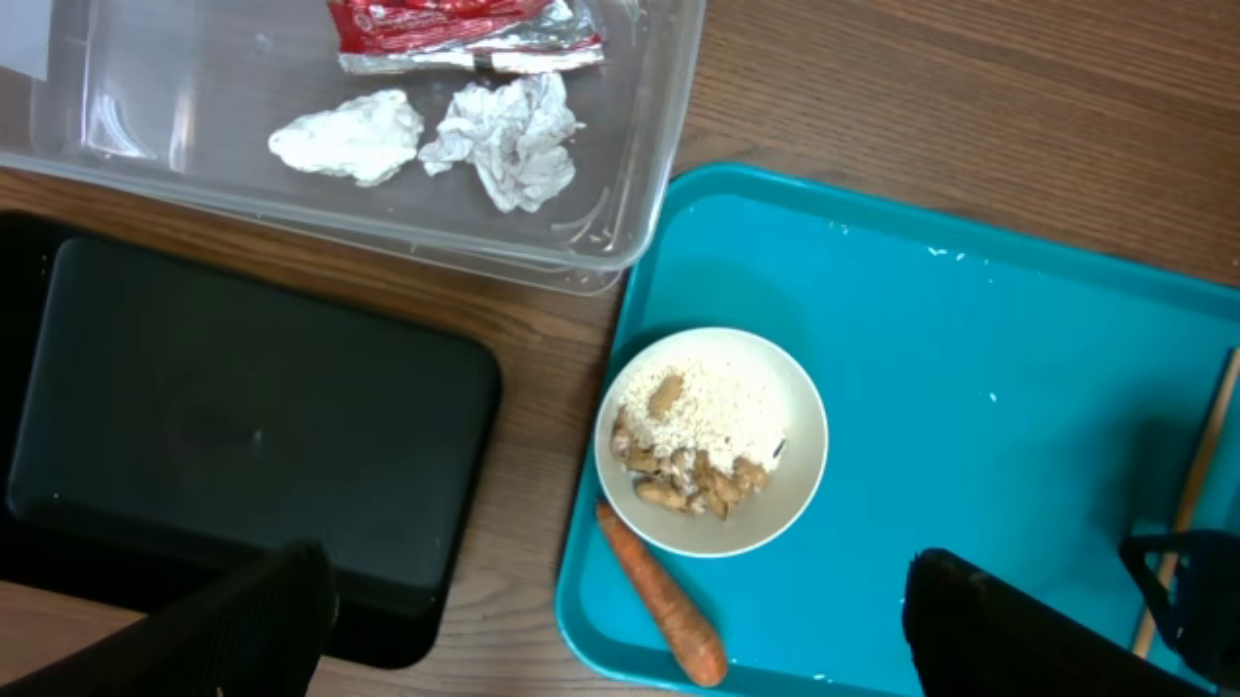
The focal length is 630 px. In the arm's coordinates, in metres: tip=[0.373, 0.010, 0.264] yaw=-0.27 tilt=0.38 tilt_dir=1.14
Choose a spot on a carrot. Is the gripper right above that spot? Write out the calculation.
Carrot: at (690, 636)
Spot straight below the gripper: (590, 371)
Gap right in the image ≈ 0.056 m
Gap up in the image ≈ -0.146 m
Image right, in the arm's axes = (cos(yaw), sin(yaw)) = (cos(-0.27), sin(-0.27)) = (0.964, -0.267)
Image up, in the arm's axes = (-sin(yaw), cos(yaw)) = (0.267, 0.964)
Move = gap right × image right + gap up × image up = 0.056 × (0.964, -0.267) + (-0.146) × (0.267, 0.964) = (0.015, -0.156) m
New position = tip + move = (0.373, 0.010) + (0.015, -0.156) = (0.388, -0.146) m
Distance to move = √(0.015² + (-0.156)²) = 0.157 m
Lined up (within 0.02 m)? 0.157 ≥ 0.02, so no
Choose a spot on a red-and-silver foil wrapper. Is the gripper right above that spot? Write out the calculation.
Red-and-silver foil wrapper: at (524, 37)
Spot straight below the gripper: (590, 371)
Gap right in the image ≈ -0.034 m
Gap up in the image ≈ 0.167 m
Image right, in the arm's axes = (cos(yaw), sin(yaw)) = (cos(-0.27), sin(-0.27)) = (0.964, -0.267)
Image up, in the arm's axes = (-sin(yaw), cos(yaw)) = (0.267, 0.964)
Move = gap right × image right + gap up × image up = -0.034 × (0.964, -0.267) + 0.167 × (0.267, 0.964) = (0.012, 0.170) m
New position = tip + move = (0.373, 0.010) + (0.012, 0.170) = (0.385, 0.180) m
Distance to move = √(0.012² + 0.170²) = 0.170 m
Lined up (within 0.02 m)? 0.170 ≥ 0.02, so no
